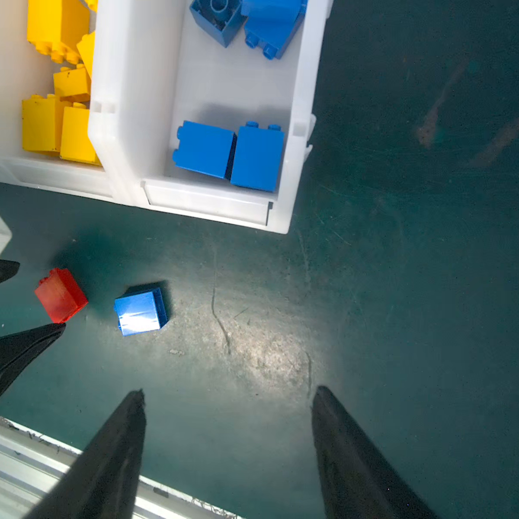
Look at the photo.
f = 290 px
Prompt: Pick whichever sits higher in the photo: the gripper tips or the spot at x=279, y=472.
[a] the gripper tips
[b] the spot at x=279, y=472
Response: [a] the gripper tips

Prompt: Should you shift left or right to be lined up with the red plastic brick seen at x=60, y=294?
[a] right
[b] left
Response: [b] left

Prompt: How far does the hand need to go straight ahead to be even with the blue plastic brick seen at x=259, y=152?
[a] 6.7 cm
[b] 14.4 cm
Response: [b] 14.4 cm

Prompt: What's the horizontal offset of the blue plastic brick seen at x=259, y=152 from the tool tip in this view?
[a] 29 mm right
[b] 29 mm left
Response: [a] 29 mm right

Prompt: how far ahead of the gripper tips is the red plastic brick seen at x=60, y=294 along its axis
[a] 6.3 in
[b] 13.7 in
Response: [a] 6.3 in

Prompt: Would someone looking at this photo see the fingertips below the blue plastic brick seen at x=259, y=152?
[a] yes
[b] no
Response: [a] yes

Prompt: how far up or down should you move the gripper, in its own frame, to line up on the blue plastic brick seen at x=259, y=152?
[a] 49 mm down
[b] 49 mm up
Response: [b] 49 mm up

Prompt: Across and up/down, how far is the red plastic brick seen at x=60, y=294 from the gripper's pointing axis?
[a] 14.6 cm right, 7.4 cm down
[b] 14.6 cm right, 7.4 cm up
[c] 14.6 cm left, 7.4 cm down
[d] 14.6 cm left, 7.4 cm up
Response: [c] 14.6 cm left, 7.4 cm down

